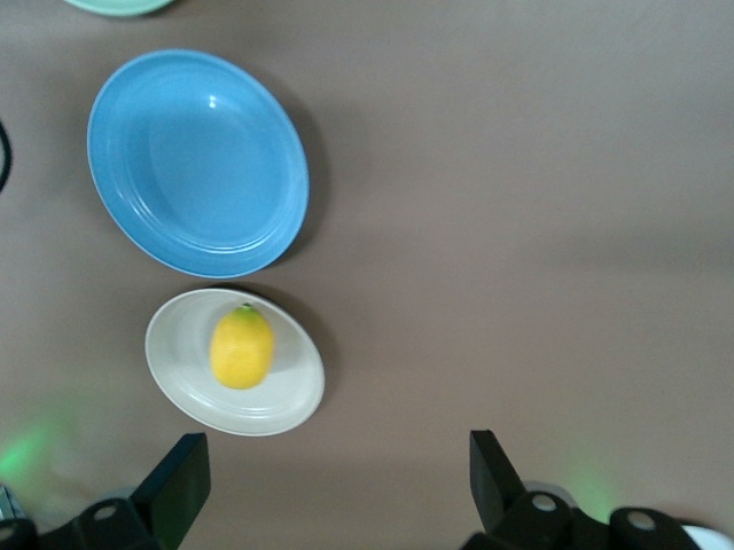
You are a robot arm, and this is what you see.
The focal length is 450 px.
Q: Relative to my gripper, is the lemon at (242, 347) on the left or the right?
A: left
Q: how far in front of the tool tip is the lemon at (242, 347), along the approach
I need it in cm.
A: 25.4
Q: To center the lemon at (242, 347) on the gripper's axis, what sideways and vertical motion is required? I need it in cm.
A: 10.7 left and 3.7 down
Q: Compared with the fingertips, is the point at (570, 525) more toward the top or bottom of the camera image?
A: bottom
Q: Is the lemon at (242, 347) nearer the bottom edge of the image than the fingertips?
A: no
